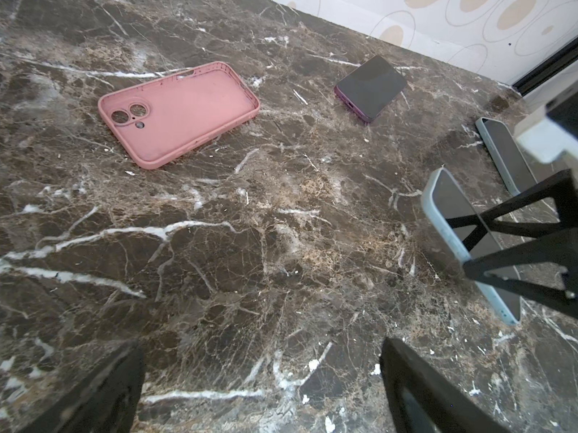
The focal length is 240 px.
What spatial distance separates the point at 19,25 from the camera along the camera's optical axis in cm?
20.0

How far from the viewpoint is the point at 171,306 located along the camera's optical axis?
0.561 feet

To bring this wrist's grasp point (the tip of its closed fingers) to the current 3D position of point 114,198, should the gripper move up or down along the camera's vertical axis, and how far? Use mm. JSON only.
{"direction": "up", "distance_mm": 65}

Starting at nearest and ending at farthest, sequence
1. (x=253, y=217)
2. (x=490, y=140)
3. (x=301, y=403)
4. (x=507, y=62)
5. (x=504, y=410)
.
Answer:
1. (x=301, y=403)
2. (x=253, y=217)
3. (x=504, y=410)
4. (x=490, y=140)
5. (x=507, y=62)

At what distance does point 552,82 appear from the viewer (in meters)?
0.664

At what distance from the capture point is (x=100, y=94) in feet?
0.686

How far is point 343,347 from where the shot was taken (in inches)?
8.50

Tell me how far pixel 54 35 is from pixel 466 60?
76.6 centimetres

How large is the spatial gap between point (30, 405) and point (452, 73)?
29.14 inches

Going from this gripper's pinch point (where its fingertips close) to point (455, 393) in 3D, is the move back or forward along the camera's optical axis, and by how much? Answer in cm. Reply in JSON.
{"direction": "back", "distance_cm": 2.1}

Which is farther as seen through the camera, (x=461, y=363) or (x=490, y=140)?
(x=490, y=140)

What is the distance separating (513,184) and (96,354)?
1.881 feet

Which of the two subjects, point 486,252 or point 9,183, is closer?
point 9,183

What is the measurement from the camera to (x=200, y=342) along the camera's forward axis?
0.561ft

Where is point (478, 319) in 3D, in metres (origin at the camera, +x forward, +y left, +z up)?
(0.296, -0.209, -0.108)

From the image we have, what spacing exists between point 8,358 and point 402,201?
37.5 cm

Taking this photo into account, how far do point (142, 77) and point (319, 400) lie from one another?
32.1 cm

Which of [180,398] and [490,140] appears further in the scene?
[490,140]

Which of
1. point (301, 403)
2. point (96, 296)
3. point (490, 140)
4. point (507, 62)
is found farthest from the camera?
point (507, 62)

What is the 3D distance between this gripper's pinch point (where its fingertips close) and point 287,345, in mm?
113

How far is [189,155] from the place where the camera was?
0.224 metres

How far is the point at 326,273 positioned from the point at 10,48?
1.123ft

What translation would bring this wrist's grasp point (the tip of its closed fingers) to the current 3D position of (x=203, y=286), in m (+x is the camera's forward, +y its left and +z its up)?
(0.092, 0.057, -0.001)

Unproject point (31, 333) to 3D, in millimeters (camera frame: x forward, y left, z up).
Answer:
(133, 159, -68)

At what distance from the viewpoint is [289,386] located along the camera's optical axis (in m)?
0.186

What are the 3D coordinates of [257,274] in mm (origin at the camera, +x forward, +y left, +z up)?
(208, 28, -47)

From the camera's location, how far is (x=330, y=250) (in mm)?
249
